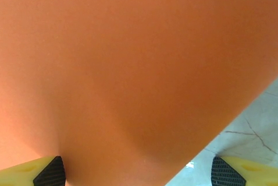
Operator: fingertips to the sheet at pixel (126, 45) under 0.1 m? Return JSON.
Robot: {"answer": true}
